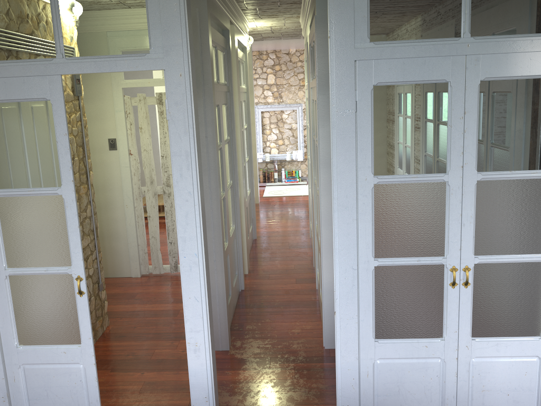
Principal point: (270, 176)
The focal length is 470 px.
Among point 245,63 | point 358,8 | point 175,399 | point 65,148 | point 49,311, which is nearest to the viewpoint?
point 358,8

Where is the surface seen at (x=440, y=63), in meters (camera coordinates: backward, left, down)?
(-2.21, -0.80, -0.54)

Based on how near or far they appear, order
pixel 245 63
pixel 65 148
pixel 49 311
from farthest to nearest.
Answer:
pixel 245 63 → pixel 49 311 → pixel 65 148

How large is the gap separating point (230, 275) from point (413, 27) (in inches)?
112

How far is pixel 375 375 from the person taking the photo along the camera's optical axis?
8.28 feet

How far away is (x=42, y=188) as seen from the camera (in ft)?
7.94

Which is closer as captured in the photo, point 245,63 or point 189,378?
point 189,378

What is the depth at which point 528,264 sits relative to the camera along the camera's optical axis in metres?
2.37

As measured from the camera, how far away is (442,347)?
246cm

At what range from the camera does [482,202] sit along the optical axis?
2.33 meters

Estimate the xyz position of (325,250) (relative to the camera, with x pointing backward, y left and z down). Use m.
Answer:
(-3.63, -0.42, 0.57)

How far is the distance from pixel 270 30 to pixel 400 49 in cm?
526

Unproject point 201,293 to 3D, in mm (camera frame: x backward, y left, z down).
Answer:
(-2457, 365, 613)

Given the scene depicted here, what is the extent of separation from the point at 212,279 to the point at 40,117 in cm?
189

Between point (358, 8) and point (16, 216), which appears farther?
point (16, 216)

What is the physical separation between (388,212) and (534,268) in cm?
80

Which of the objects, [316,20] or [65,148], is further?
[316,20]

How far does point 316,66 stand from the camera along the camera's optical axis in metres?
3.42

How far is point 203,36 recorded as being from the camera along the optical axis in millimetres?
3390

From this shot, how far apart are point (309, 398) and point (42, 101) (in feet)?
8.17

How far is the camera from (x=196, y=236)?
2402 mm

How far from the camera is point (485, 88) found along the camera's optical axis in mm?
2234

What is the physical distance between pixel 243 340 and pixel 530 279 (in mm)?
2375
